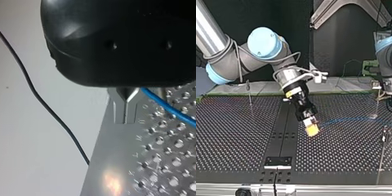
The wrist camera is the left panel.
**Question:** How far back from the lens is the surface at 133,162?
A. 52.1 centimetres
B. 6.8 centimetres
C. 26.4 centimetres
D. 13.4 centimetres
**Answer:** C.

**Question:** Distance of the surface at 163,184 from the lens?
A. 12.0 centimetres
B. 24.4 centimetres
**Answer:** B.

**Question:** what depth is the surface at 164,125 at
A. 54.8 centimetres
B. 209.4 centimetres
C. 28.0 centimetres
D. 107.1 centimetres
**Answer:** C.

